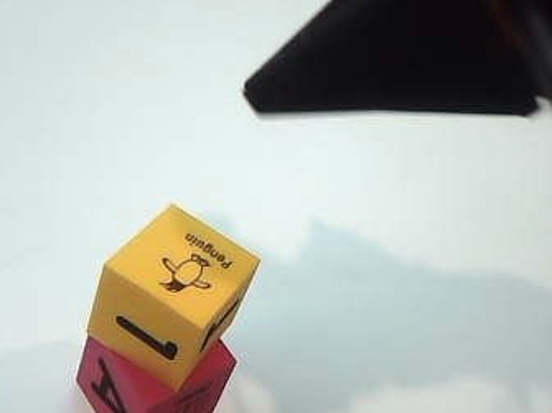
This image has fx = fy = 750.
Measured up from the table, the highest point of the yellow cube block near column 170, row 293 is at 9.9 cm.
